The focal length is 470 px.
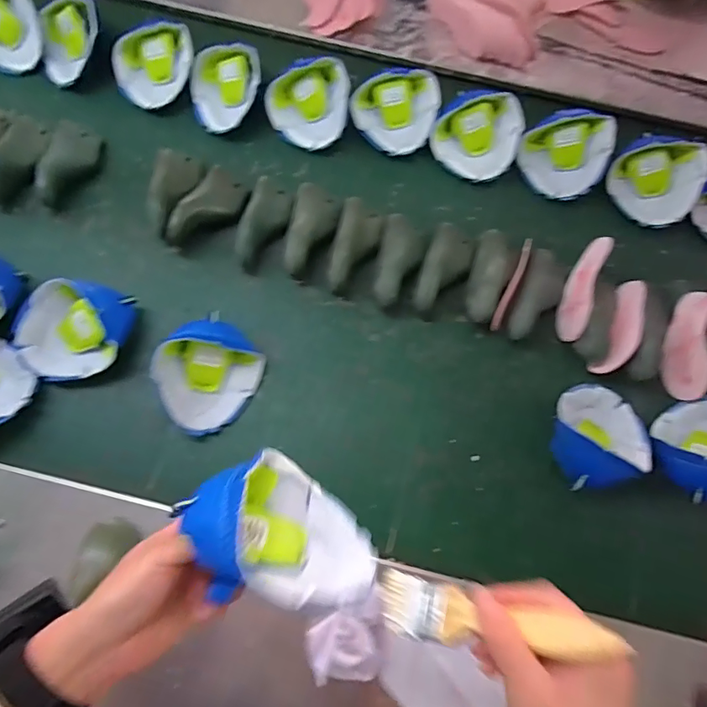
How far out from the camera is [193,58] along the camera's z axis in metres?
0.755

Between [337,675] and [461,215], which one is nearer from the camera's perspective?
[337,675]

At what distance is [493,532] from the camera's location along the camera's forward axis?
606 mm

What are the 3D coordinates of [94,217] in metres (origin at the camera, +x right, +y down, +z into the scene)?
(-0.392, -0.206, 0.716)

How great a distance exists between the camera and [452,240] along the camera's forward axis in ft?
2.286

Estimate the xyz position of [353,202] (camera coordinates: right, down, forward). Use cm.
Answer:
(0.1, -22.1, 69.5)

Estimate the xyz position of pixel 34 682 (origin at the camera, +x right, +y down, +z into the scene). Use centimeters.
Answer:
(-19.8, 20.4, 29.4)

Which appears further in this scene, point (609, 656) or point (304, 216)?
point (304, 216)

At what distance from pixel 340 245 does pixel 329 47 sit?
1.334 ft

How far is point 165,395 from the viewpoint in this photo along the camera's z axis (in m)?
0.594

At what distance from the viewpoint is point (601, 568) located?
1.973ft

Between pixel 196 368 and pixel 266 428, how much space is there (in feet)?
0.394

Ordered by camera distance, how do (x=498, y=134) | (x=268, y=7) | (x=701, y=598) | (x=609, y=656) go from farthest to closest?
(x=268, y=7)
(x=498, y=134)
(x=701, y=598)
(x=609, y=656)

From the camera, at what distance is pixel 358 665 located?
501mm

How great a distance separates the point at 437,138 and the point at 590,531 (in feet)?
2.025

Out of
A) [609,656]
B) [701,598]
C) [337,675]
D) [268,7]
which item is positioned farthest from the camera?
[268,7]

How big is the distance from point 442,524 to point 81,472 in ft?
1.501

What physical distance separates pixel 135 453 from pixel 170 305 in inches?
8.32

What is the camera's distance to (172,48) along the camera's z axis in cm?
75.9

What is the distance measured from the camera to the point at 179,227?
677 millimetres

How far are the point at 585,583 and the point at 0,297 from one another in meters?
0.840

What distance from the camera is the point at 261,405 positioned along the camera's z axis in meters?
0.637

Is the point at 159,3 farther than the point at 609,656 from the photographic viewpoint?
Yes
